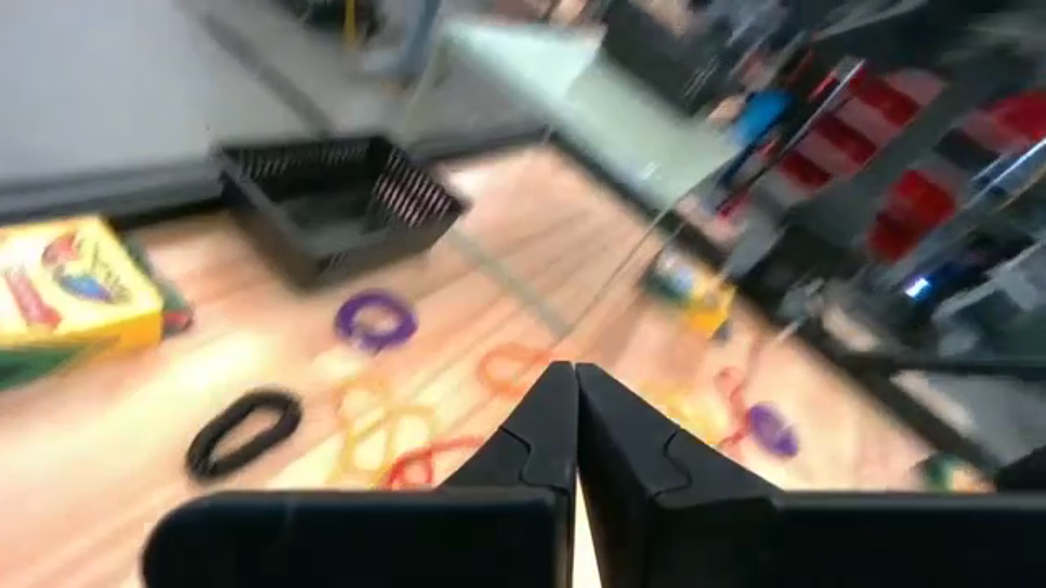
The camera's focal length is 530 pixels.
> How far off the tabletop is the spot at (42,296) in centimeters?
Its height is 2.9cm.
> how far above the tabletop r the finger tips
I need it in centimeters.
I'd estimate 19.6cm.
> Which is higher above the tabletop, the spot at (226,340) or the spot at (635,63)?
The spot at (635,63) is higher.
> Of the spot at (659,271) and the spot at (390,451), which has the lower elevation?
It's the spot at (390,451).
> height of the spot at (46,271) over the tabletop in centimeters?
It's 2.9cm up.
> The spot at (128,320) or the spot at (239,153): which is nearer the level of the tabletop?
It's the spot at (128,320).
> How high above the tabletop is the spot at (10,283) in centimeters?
It's 2.9cm up.
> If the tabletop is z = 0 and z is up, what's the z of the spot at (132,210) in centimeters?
Its height is 1.6cm.
